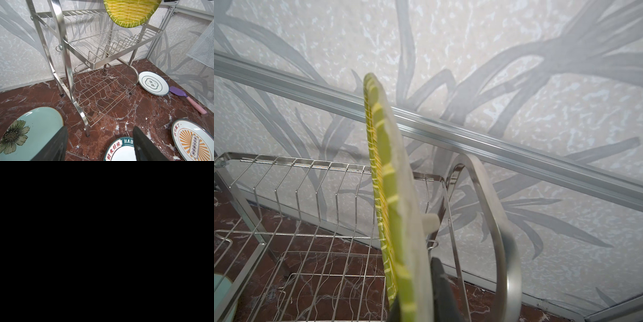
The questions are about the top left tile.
Along the gripper's pointing direction, the celadon flower plate seen at (29, 136) lies ahead of the fingertips by 15.2 centimeters.
On the wrist cam picture, the celadon flower plate seen at (29, 136) is away from where the fingers aim, vertically, by 23.6 centimeters down.
Compared with the jaws, the celadon flower plate seen at (29, 136) is off to the left.
